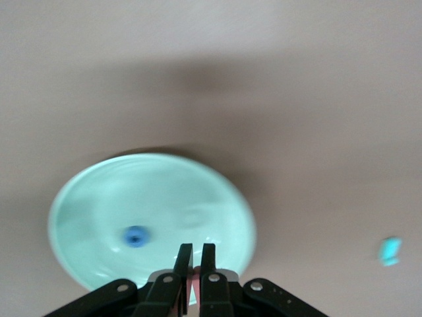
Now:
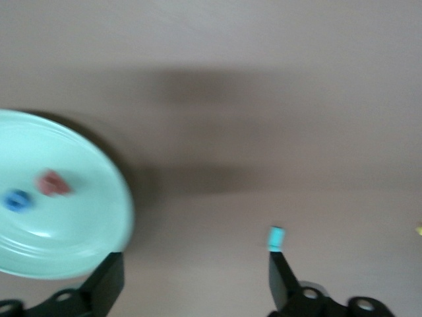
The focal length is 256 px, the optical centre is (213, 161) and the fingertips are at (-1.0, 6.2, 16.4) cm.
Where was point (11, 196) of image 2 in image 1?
[128, 234]
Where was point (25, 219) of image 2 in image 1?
[144, 253]
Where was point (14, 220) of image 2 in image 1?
[134, 256]
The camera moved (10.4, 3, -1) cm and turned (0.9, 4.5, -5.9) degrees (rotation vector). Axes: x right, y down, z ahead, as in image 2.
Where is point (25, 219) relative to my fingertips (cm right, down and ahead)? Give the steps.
Same point in image 1: (144, 253)
Lens distortion: small
With the camera's turn undone = (144, 253) rotated by (-0.9, -4.5, 5.9) degrees = (112, 251)
Disparity in x = 112 − 25 = 87 px
Pixels from centre = 112 − 213 = -101 px
Depth = (focal length × move right − pixels from centre × move ahead) / disparity = (256 × 10.4 − (-101) × (-1)) / 87 = (2662.4 − 101) / 87 = 2561.4 / 87 = 29.4 cm
Right of the camera ≈ -21.8 cm
Down from the camera ≈ 6.8 cm
Offset = (right, down, depth) − fingertips = (-21.8, 6.8, 29.4) − (-1.0, 6.2, 16.4) = (-20.8, 0.6, 13.0) cm
Is that point where the fingertips would close? no
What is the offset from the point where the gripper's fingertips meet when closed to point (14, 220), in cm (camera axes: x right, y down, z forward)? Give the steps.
Same point in image 1: (134, 256)
Lens distortion: small
With the camera's turn undone = (134, 256) rotated by (-0.9, -4.5, 5.9) degrees = (101, 253)
Disparity in x = 101 − 14 = 87 px
Pixels from centre = 101 − 213 = -112 px
Depth = (focal length × move right − pixels from centre × move ahead) / disparity = (256 × 10.4 − (-112) × (-1)) / 87 = (2662.4 − 112) / 87 = 2550.4 / 87 = 29.3 cm
Right of the camera ≈ -23.0 cm
Down from the camera ≈ 6.8 cm
Offset = (right, down, depth) − fingertips = (-23.0, 6.8, 29.3) − (-1.0, 6.2, 16.4) = (-22.0, 0.6, 12.9) cm
Is that point where the fingertips would close? no
